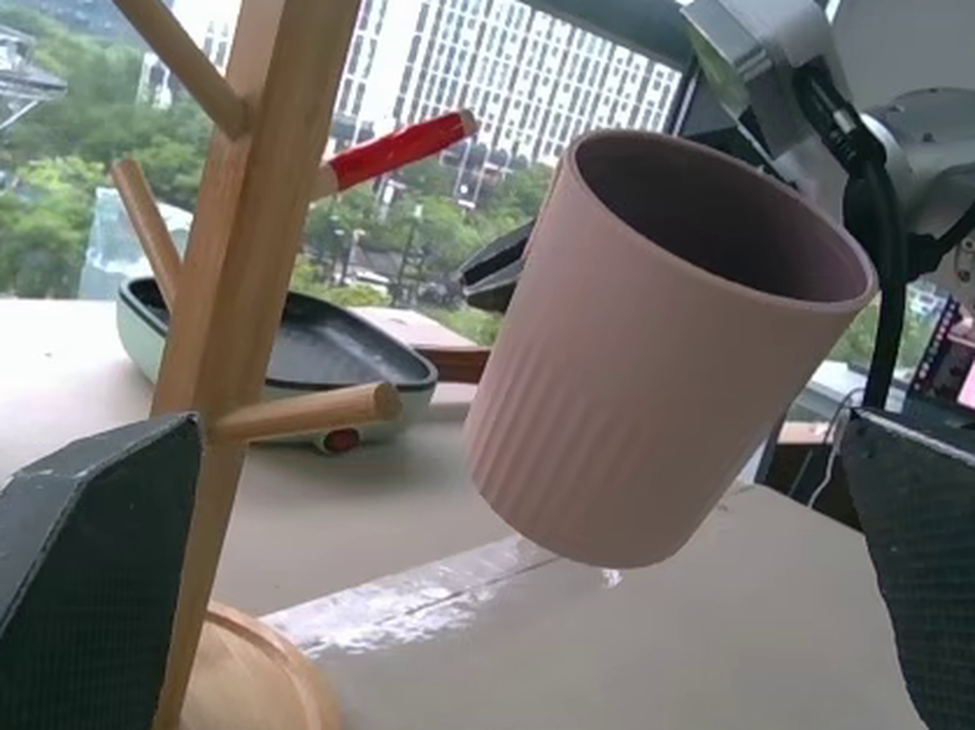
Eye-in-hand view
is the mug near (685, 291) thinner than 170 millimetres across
yep
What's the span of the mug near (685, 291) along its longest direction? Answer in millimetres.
118 millimetres
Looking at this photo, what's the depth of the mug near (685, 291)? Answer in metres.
0.198 metres
